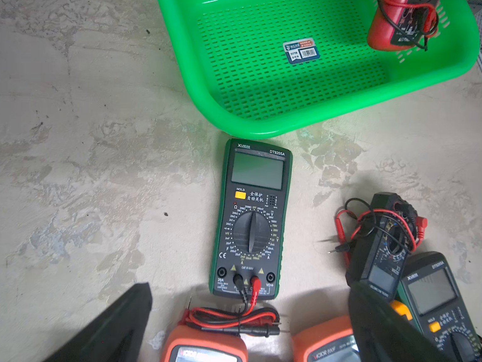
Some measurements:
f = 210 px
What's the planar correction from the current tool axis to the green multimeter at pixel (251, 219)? Left 1 mm, then down 62 mm
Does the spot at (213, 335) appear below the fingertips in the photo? Yes
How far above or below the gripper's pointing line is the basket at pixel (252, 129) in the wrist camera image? Up 38 mm
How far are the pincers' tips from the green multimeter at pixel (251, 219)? 144 mm
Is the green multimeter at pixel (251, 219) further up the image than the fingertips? Yes
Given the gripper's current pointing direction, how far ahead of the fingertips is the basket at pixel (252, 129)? 119 mm
